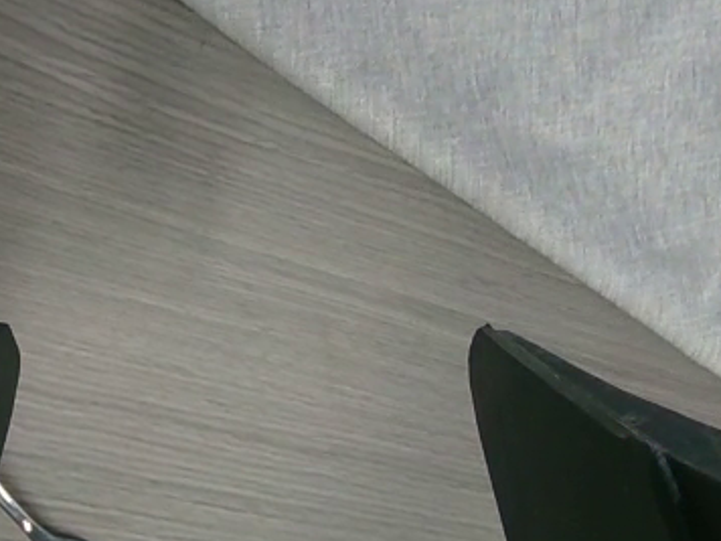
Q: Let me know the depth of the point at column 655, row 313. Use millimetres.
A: 368
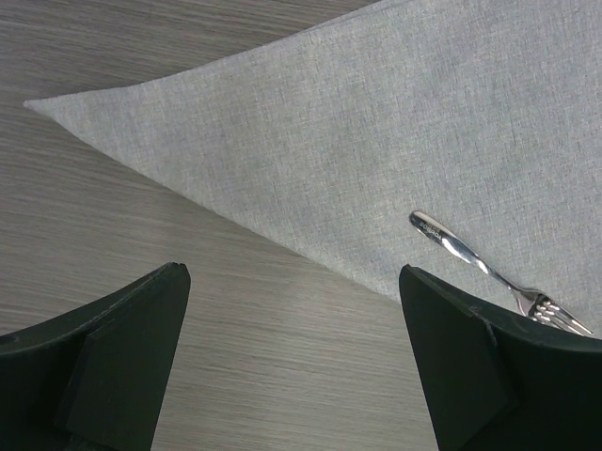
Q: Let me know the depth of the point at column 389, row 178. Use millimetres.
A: 280
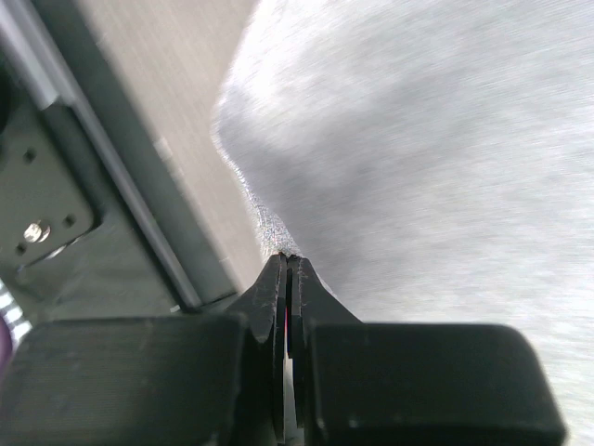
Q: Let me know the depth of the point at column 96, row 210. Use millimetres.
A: 203
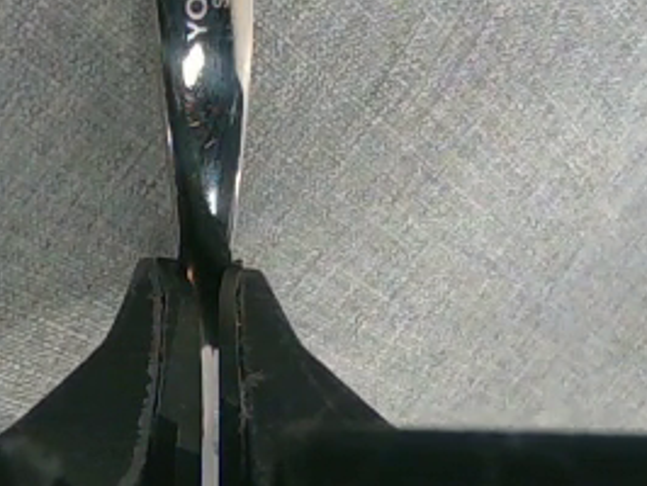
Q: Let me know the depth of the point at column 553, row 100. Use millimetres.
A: 190
